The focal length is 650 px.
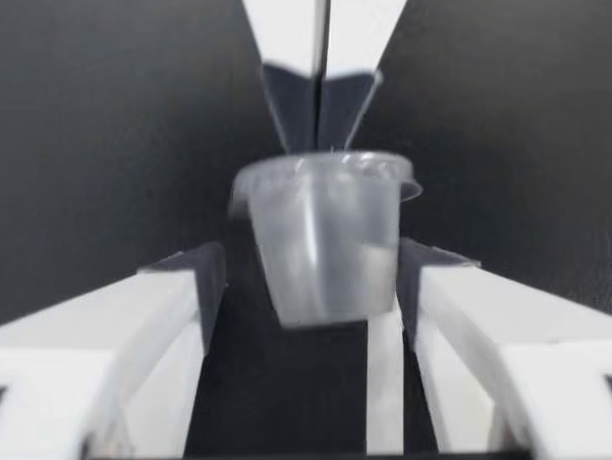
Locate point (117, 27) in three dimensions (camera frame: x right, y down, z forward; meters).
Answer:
(-0.056, -0.060, 0.193)

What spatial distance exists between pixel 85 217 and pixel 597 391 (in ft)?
0.447

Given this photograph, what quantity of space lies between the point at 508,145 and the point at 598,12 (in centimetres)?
5.7

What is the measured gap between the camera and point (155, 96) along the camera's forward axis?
182mm

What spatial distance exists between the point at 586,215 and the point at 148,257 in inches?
4.34

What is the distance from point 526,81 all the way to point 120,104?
0.113 meters

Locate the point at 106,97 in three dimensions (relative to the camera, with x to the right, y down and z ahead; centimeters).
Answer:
(-5.6, -3.7, 18.2)

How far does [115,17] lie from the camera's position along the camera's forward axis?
0.194m

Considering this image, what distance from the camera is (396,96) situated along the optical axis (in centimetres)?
18.0

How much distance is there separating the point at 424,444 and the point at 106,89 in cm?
12.6

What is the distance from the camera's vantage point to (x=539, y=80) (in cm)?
18.1

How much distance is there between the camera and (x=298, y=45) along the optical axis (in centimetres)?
12.6

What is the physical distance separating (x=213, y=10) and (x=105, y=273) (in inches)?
3.41

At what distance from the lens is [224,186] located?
17.0cm

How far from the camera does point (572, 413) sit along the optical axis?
0.188 feet

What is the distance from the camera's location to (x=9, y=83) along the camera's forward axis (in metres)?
0.185

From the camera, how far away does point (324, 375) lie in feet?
0.487

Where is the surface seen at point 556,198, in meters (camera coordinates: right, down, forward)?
(0.064, -0.008, 0.165)
